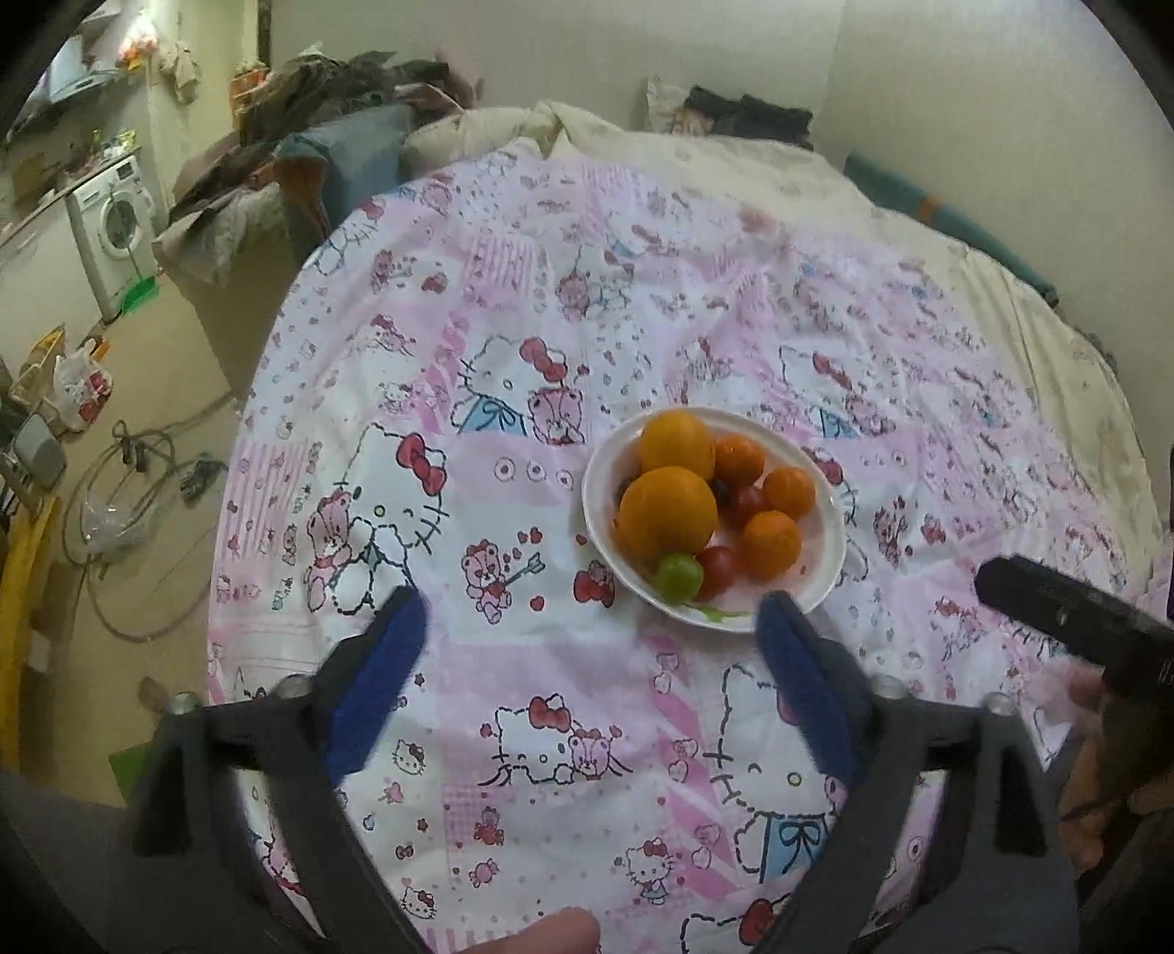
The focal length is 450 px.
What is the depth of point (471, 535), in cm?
28.0
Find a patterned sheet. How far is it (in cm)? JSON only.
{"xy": [572, 746], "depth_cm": 20.8}
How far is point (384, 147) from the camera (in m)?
0.478
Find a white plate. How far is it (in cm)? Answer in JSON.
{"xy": [808, 581], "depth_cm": 28.2}
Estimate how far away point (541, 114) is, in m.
0.807
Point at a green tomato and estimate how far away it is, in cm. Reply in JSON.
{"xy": [679, 577], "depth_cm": 25.4}
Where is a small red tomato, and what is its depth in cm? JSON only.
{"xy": [719, 561], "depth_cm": 27.8}
